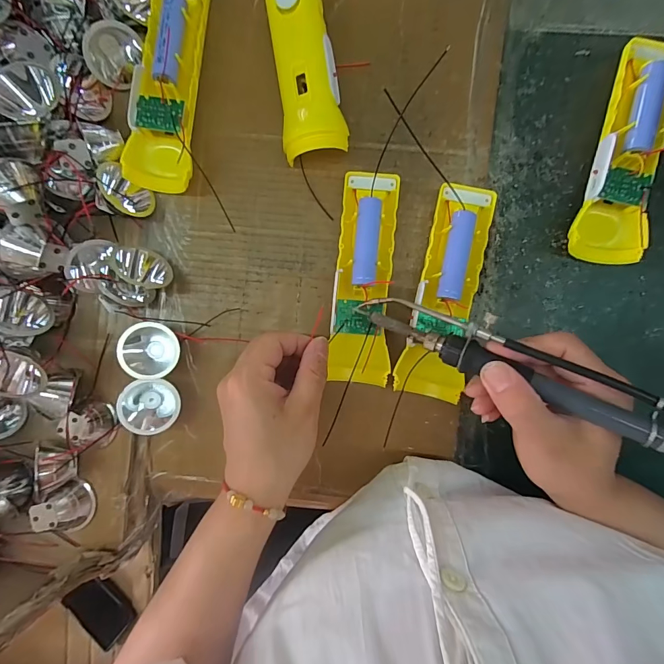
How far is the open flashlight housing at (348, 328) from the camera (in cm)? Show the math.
Opposite edges: (368, 172), (356, 384)
Actual size ≈ 16.3 cm
Size in pixels = √((368 − 356)² + (384 − 172)²) = 212 px
Focal length ≈ 380 px
Depth = focal length × actual size ÷ size in pixels = 380 × 16.3 ÷ 212 = 29.2 cm
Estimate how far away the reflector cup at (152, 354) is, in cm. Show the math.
Opposite edges: (115, 350), (180, 350)
Actual size ≈ 5.2 cm
Size in pixels = 180 − 115 = 65 px
Depth = focal length × actual size ÷ size in pixels = 380 × 5.2 ÷ 65 = 30.4 cm
